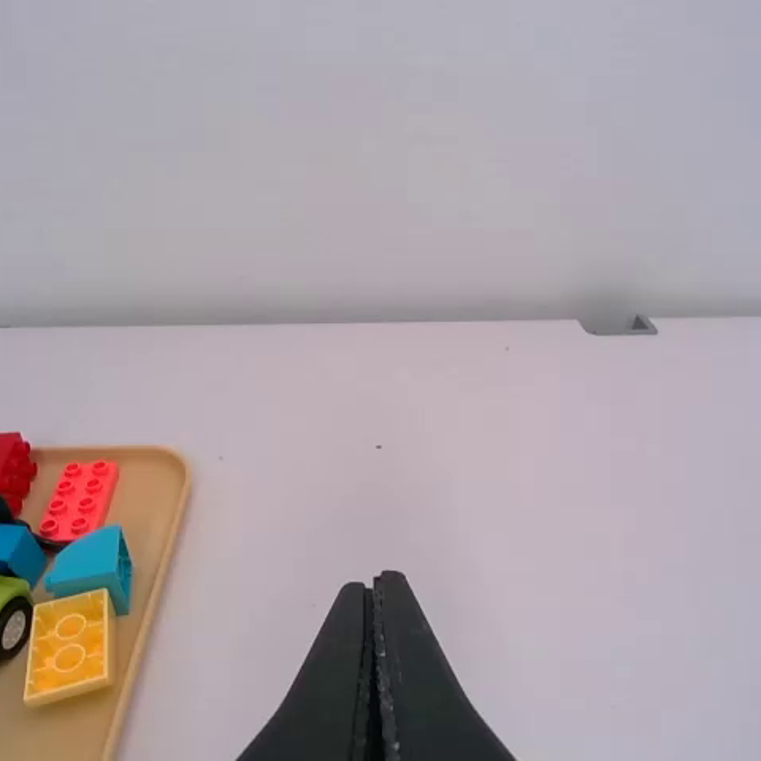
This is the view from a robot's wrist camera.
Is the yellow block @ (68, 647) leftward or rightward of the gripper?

Left

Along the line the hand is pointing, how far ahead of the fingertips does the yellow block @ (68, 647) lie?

~120 mm

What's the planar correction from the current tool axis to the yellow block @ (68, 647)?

Left by 132 mm, down by 147 mm

